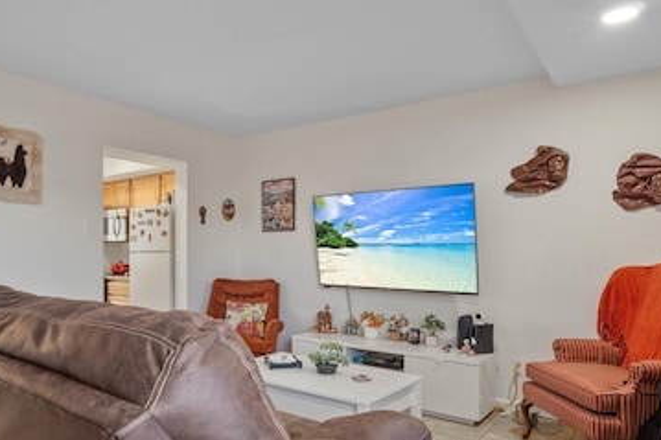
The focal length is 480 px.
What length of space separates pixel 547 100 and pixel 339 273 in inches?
80.7

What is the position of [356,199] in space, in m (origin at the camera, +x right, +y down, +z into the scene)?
(0.20, -0.15, 4.15)

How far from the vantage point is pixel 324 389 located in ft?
7.99

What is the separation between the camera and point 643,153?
316 cm

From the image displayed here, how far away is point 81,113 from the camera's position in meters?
3.66

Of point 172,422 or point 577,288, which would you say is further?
point 577,288

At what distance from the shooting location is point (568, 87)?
344cm

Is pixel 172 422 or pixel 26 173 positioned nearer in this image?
pixel 172 422

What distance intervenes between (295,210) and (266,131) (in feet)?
2.92

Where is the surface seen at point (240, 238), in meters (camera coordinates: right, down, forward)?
(-0.97, 0.22, 5.04)

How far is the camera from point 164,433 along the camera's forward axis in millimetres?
679

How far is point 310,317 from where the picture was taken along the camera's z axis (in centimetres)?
449

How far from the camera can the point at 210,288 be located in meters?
4.67

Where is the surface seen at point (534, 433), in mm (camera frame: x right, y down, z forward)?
(1296, 1378, 3000)

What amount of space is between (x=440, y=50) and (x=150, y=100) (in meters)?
2.25

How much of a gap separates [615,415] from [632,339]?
0.63m

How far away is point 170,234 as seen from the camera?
4667mm

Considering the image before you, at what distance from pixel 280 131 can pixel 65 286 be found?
2.48 metres

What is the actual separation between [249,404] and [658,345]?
2.55 metres

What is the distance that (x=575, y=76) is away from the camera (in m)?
3.25

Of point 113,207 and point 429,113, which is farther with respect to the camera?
point 113,207

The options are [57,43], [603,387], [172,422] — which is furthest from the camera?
[57,43]

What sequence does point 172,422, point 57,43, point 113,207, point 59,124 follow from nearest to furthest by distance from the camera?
point 172,422
point 57,43
point 59,124
point 113,207
